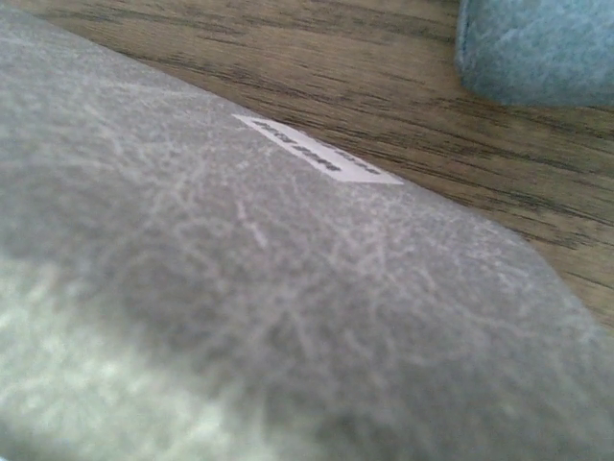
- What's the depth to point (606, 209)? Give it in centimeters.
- 8 cm
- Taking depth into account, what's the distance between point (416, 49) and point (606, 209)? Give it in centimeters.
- 6 cm
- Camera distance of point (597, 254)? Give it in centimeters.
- 9 cm
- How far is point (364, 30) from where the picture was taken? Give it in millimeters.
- 89 mm
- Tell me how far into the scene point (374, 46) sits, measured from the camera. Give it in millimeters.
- 89 mm
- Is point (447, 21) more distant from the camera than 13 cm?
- Nope
